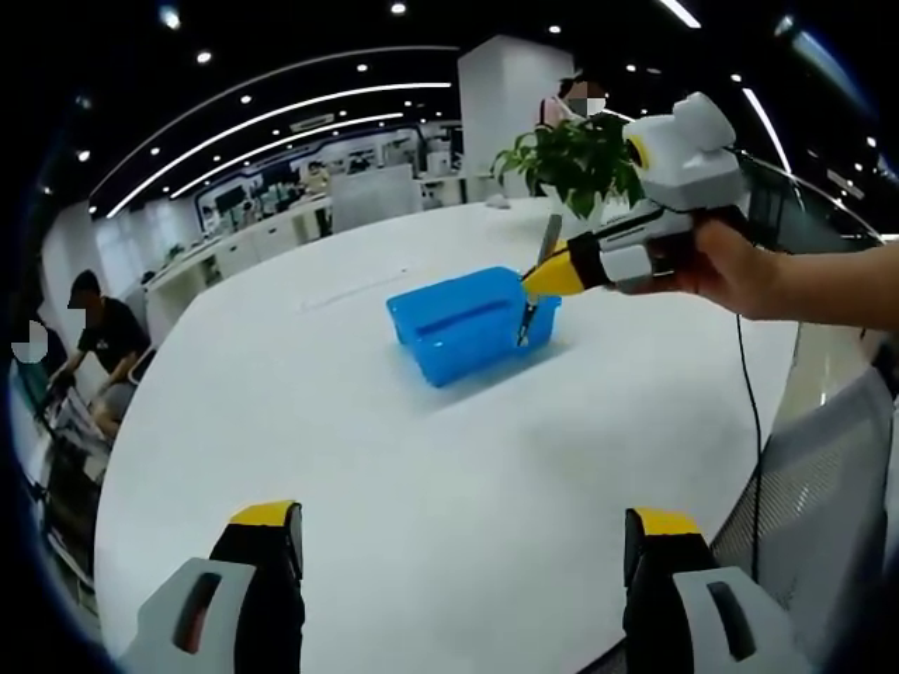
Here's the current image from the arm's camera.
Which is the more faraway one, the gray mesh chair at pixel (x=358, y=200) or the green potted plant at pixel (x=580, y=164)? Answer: gray mesh chair
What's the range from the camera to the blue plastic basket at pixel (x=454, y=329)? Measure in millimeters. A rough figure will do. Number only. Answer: 367
